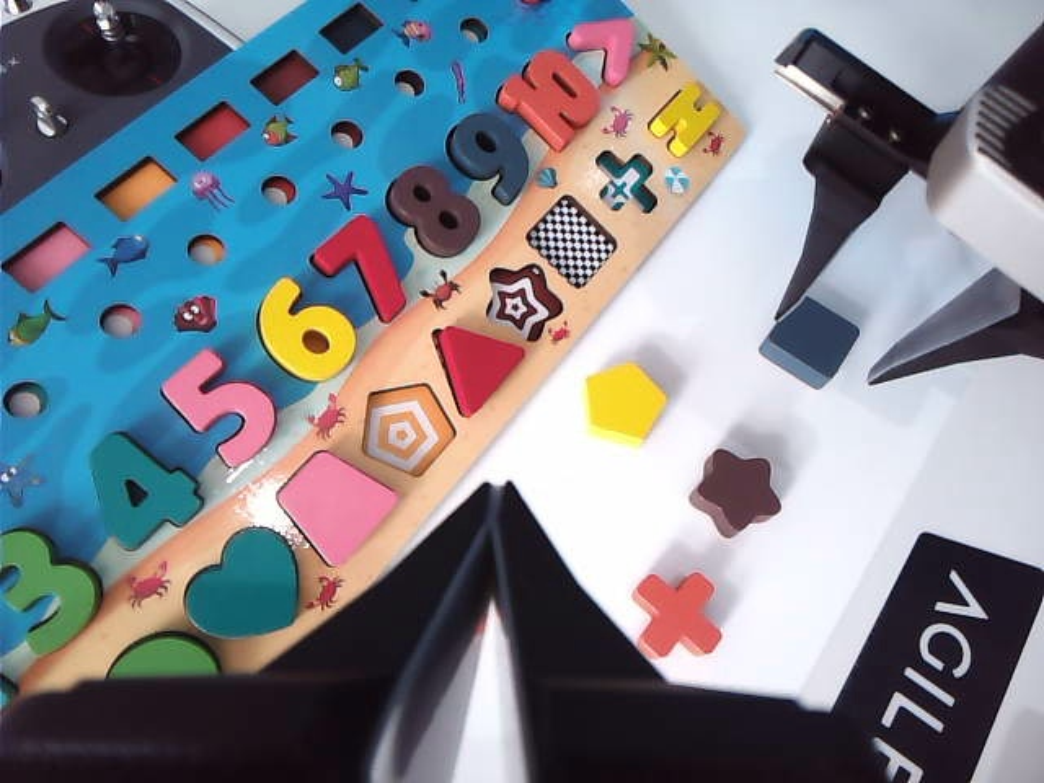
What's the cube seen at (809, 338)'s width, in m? 0.032 m.
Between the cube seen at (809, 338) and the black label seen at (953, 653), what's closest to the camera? The black label.
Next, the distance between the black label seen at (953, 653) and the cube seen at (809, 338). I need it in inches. 5.5 in.
